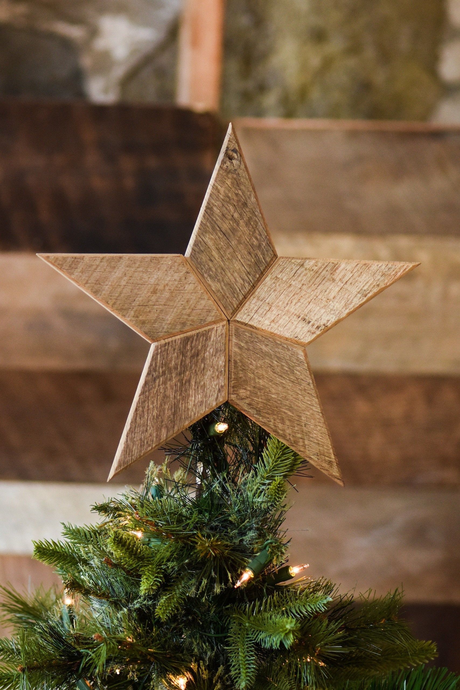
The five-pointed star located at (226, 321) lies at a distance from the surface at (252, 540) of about 173 mm.
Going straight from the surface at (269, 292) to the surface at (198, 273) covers 59 mm.
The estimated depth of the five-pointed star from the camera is 593 mm.
